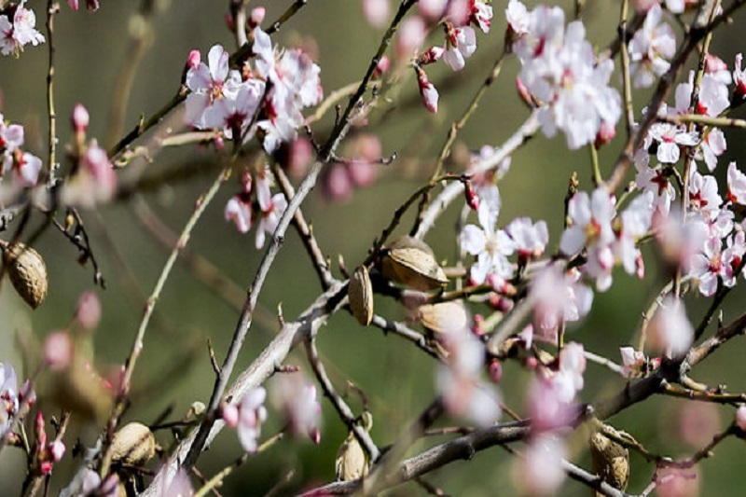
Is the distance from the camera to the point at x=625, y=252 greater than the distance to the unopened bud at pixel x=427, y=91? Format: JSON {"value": false}
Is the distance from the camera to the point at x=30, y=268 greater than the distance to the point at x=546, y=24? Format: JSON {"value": true}
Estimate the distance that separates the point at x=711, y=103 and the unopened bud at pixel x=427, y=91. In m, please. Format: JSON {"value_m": 0.137}
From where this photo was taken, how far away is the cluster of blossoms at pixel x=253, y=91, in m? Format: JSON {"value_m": 0.717}
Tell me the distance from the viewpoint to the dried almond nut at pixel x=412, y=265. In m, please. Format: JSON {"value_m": 0.805}
